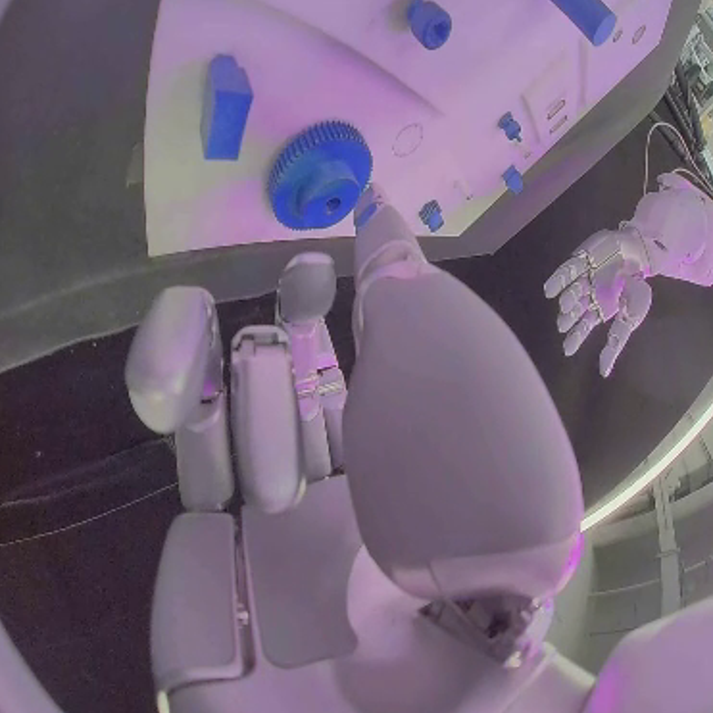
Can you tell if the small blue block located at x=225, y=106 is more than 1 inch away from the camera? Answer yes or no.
yes
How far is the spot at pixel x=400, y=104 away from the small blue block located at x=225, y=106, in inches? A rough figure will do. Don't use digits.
four inches
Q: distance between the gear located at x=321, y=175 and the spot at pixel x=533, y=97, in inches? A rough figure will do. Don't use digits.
seven inches
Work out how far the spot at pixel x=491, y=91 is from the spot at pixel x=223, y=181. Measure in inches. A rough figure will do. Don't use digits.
seven inches
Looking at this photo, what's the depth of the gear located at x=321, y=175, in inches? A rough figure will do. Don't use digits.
four inches
